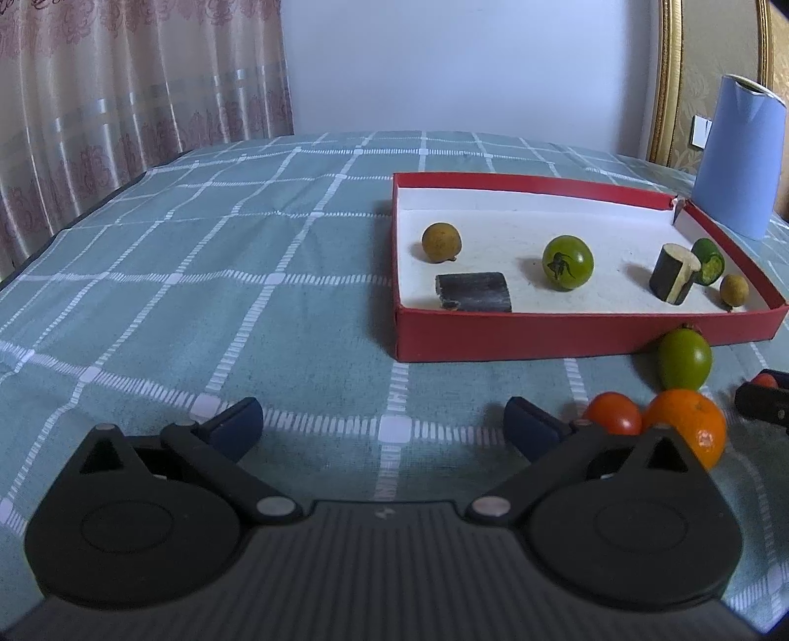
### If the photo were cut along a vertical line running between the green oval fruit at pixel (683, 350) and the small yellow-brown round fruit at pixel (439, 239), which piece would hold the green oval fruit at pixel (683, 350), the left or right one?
right

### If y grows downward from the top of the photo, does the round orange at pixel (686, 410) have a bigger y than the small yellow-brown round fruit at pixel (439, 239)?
yes

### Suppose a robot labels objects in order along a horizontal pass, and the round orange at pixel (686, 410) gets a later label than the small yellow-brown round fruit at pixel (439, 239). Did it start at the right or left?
left

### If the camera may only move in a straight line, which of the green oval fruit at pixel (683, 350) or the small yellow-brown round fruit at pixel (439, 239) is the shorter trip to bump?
the green oval fruit

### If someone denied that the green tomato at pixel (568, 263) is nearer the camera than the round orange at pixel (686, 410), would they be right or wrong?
right

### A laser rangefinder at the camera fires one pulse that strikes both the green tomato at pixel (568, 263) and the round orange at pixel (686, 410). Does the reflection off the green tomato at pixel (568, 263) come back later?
yes

